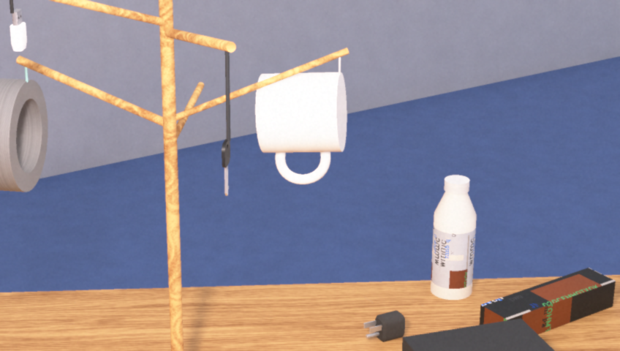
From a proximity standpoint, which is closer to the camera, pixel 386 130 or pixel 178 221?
pixel 178 221

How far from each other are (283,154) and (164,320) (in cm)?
34.1

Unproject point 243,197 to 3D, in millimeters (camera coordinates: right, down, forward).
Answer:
(-185, 60, 3527)

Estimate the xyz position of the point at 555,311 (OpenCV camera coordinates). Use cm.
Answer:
(28.7, 16.0, 149.3)

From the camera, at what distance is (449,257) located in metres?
1.550

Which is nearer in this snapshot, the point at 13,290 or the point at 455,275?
the point at 455,275

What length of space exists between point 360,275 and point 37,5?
1.186 metres

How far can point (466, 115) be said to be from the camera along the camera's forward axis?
165.61 inches

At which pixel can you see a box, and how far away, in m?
[553,301], 1.489 m

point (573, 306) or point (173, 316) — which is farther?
point (573, 306)

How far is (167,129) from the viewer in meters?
1.219

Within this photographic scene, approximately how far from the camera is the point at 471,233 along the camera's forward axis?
154.7 centimetres

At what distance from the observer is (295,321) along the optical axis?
151.5cm

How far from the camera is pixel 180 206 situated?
136.21 inches

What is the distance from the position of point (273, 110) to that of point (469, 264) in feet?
1.450

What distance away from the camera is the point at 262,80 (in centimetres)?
124.1

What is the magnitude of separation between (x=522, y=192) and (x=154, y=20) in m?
2.521

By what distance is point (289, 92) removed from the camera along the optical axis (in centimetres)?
122.6

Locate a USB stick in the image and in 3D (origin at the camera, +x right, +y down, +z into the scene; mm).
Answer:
(18, 31), at (-243, -120, 1063)
